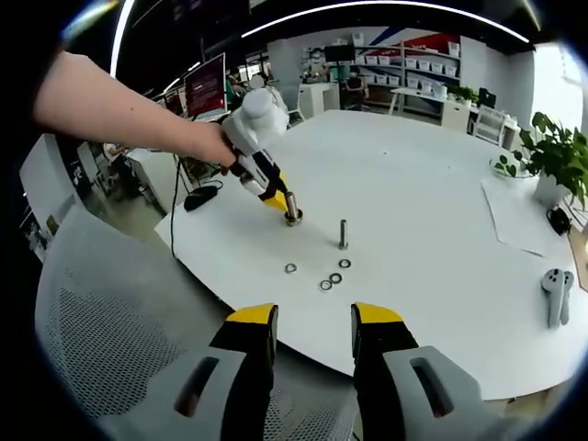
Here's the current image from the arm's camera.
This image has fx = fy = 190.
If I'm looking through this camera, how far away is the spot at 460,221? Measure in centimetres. 30.4 centimetres
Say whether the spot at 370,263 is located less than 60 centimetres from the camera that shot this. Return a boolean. true
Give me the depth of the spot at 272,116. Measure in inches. 8.4 inches
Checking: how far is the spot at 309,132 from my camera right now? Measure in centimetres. 76.1 centimetres
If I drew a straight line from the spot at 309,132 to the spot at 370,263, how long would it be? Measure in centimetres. 64.9 centimetres
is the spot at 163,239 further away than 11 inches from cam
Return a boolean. true
